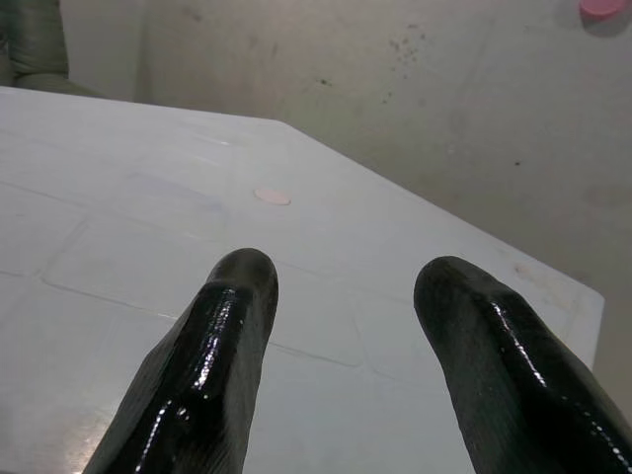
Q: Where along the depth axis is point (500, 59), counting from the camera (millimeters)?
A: Roughly 877 mm.
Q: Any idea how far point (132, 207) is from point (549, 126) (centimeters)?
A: approx 85.3 cm
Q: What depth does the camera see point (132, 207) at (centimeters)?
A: Depth: 39.2 cm.
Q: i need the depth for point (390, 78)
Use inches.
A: About 39.8 in.
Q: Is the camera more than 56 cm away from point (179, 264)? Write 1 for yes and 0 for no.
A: 0
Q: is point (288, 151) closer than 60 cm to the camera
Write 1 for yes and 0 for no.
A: 0
